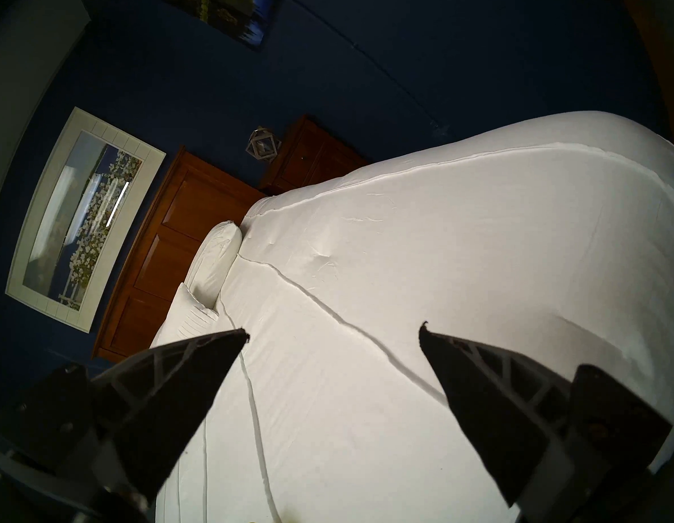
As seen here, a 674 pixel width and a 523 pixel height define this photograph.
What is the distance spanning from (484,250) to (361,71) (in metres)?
1.245

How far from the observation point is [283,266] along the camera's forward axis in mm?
668

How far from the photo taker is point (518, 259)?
19.9cm

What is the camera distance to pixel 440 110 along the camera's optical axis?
1178 mm

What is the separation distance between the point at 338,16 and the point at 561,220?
1.141 metres

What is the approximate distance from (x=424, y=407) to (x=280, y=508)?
21.0cm

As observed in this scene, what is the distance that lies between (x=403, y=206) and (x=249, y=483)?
0.431 metres

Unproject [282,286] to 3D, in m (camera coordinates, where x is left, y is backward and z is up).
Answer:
(0.121, -0.612, -0.055)

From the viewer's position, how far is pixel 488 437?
0.067m

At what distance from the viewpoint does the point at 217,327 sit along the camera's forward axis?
3.378ft

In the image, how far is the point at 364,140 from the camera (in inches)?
68.47

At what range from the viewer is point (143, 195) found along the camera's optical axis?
5.865 ft

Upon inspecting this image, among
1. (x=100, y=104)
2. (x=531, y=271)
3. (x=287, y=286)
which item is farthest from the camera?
(x=100, y=104)

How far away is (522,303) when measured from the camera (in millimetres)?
183

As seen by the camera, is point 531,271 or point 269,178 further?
point 269,178

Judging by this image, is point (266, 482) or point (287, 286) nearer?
point (266, 482)

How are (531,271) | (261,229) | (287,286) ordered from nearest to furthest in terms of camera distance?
(531,271) → (287,286) → (261,229)

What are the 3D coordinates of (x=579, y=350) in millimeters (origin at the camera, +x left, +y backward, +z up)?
(-144, -143, -53)

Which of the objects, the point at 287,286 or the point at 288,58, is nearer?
the point at 287,286

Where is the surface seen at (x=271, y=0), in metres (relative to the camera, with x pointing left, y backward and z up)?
(0.252, -0.908, 1.027)

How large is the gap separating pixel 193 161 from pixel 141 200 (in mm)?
469

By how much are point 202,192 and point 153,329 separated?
1.072 meters

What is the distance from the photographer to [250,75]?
1508mm
